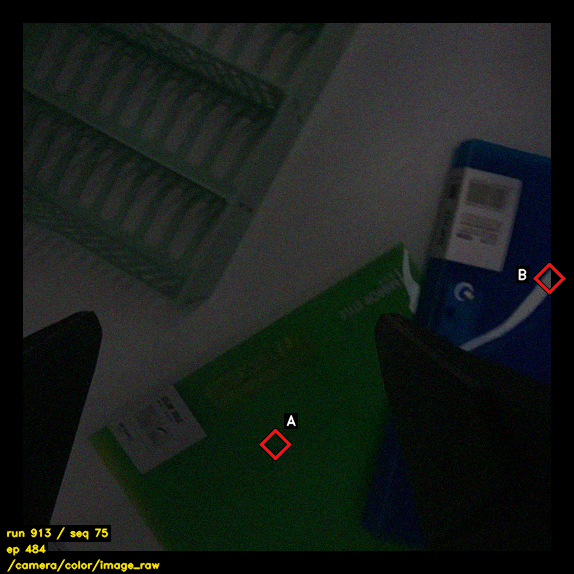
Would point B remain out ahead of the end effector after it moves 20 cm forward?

no

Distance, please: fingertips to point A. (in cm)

27 cm

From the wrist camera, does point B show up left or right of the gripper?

right

